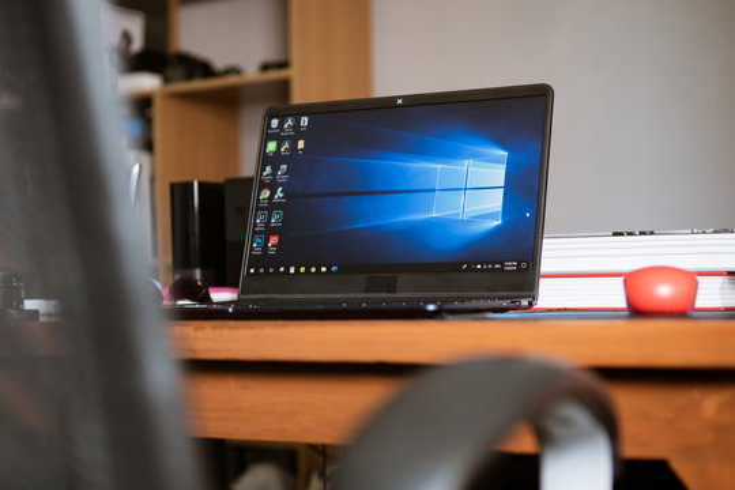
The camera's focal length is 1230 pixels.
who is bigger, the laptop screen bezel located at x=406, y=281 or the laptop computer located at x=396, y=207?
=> the laptop computer
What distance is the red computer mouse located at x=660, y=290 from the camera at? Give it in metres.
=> Around 1.18 metres.
